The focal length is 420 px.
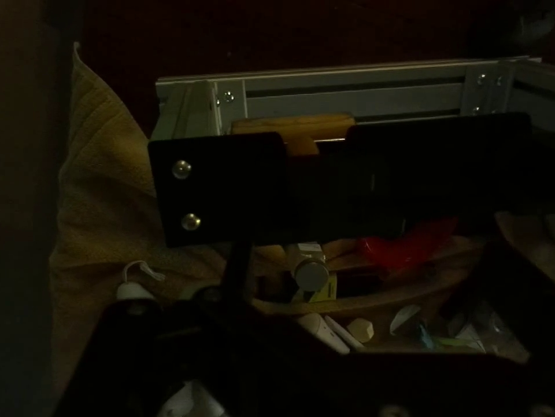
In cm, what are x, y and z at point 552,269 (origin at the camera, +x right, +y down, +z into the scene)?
(43.6, 9.7, 66.4)

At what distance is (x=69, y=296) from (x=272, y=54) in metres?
0.444

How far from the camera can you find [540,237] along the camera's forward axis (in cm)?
66.7

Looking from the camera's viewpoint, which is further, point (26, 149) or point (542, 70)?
point (26, 149)

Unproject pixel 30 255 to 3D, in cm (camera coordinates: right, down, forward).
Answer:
(-81.7, 15.5, 142.3)

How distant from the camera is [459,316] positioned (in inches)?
28.67

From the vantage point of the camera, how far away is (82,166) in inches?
20.88

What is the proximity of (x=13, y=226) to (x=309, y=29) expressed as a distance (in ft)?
4.149

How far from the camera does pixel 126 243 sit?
590 millimetres

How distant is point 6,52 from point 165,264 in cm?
93.5

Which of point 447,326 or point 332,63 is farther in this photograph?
point 447,326

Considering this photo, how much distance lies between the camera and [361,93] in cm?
51.6

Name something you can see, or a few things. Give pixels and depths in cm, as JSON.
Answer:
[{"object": "tan towel", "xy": [103, 150], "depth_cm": 51.2}, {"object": "black bracket", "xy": [222, 194], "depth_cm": 30.0}]

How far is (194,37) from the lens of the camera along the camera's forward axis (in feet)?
1.643

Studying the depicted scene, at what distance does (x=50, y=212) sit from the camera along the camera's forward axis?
53.72 inches

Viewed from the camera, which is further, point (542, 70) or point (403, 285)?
point (403, 285)

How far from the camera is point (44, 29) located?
1.143 meters

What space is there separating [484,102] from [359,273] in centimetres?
29.8
